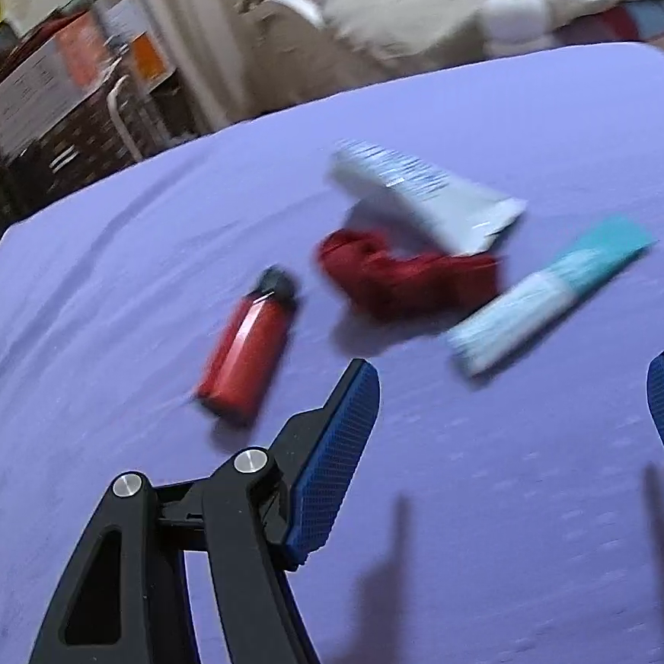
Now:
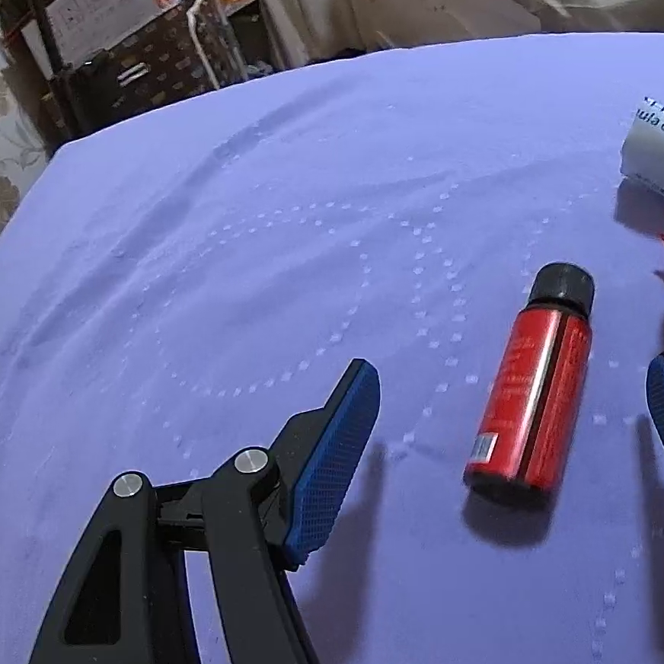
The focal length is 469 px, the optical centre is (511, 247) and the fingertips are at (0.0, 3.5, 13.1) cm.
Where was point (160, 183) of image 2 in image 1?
[75, 252]
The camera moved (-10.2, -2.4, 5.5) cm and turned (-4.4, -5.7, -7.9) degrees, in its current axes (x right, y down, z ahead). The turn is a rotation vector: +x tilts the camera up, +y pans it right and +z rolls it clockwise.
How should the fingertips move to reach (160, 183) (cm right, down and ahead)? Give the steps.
Same point in image 1: (75, 252)
Lens distortion: too large to triangulate
Depth ~ 23.6 cm
Right of the camera ~ -22.5 cm
Down from the camera ~ -4.1 cm
From the fingertips = (right, down, depth) - fingertips = (-22.5, -4.1, 23.6) - (0.0, 3.5, 13.1) = (-22.5, -7.6, 10.5) cm
If I closed now, would that point be between the fingertips? no
